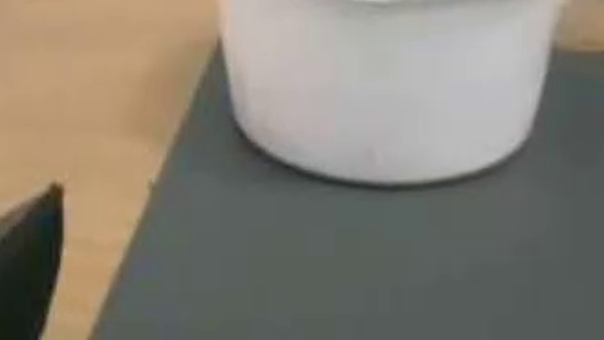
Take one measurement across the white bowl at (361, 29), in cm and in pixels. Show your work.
Real span ≈ 18.1 cm
Edges: (222, 29), (553, 29)
Apparent span = 553 - 222 = 331 px
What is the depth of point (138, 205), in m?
0.486
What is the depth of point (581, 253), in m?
0.443
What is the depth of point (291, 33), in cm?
45.8
